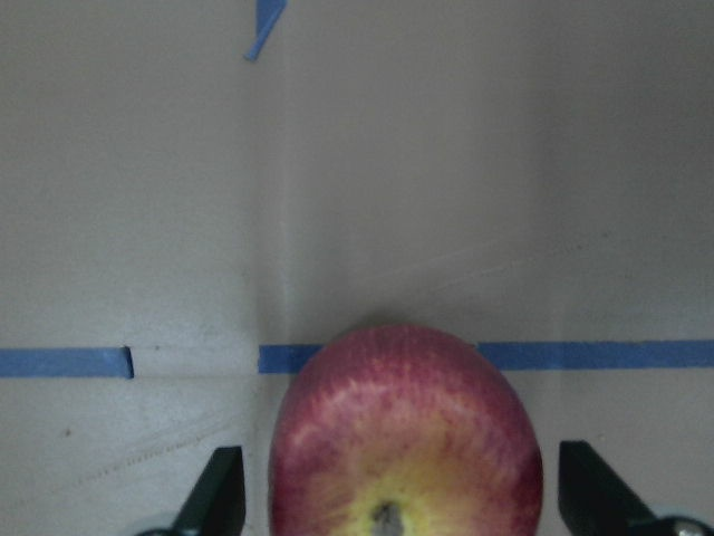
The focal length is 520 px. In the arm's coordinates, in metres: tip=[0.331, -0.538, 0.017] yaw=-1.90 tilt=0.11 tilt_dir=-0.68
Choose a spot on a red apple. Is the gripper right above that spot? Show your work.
Red apple: pixel (404, 437)
Where the gripper would land: (397, 454)
Offset right in the image ~ -0.003 m
Offset up in the image ~ 0.020 m
Image right, in the arm's axes = (cos(yaw), sin(yaw)) = (cos(-1.90), sin(-1.90)) = (-0.323, -0.946)
Image up, in the arm's axes = (-sin(yaw), cos(yaw)) = (0.946, -0.323)
Move = offset right * image right + offset up * image up = -0.003 * (-0.323, -0.946) + 0.020 * (0.946, -0.323) = (0.020, -0.004) m
Goal = tip + move = (0.331, -0.538) + (0.020, -0.004) = (0.351, -0.542) m
Distance to move = sqrt(0.020**2 + (-0.004)**2) = 0.02040 m
Lined up (within 0.02 m)? 0.02040 >= 0.02, so no
